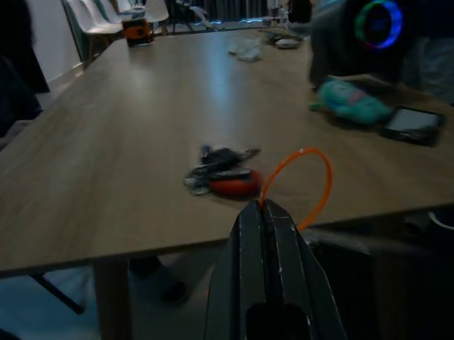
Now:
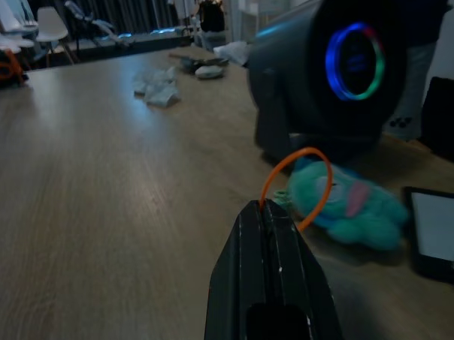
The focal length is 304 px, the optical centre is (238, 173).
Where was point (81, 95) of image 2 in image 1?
[191, 52]
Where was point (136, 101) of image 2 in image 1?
[229, 58]
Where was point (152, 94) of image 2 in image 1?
[242, 53]
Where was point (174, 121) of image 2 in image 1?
[256, 69]
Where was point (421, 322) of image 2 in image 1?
[372, 148]
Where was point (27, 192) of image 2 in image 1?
[168, 91]
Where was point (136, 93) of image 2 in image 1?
[230, 52]
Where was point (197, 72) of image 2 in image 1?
[277, 43]
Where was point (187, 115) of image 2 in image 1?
[266, 67]
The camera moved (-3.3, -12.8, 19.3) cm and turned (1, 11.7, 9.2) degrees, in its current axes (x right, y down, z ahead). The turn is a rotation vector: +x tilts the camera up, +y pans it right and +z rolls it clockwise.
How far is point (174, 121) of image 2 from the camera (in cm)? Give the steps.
Same point in image 1: (256, 69)
Lens distortion: small
Without the rotation = (256, 69) rotated by (-1, -11.7, -9.2) degrees = (177, 77)
Disparity in y = 77 - 121 = -44 px
Pixels from centre = 77 - 173 = -96 px
Depth = (focal length · move down - pixels from centre · move ahead) / disparity = (304 · (-12.8) - (-96) · 19.3) / (-44) = (-3891.2 - (-1852.8)) / (-44) = -2038.4 / (-44) = 46.3 cm
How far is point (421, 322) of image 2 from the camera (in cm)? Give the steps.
Same point in image 1: (372, 148)
Lens distortion: small
Without the rotation = (372, 148) rotated by (-1, -11.7, -9.2) degrees = (298, 140)
Disparity in y = 140 - 322 = -182 px
Pixels from centre = 140 - 173 = -33 px
Depth = (focal length · move down - pixels from centre · move ahead) / disparity = (304 · (-12.8) - (-33) · 19.3) / (-182) = (-3891.2 - (-636.9)) / (-182) = -3254.3 / (-182) = 17.9 cm
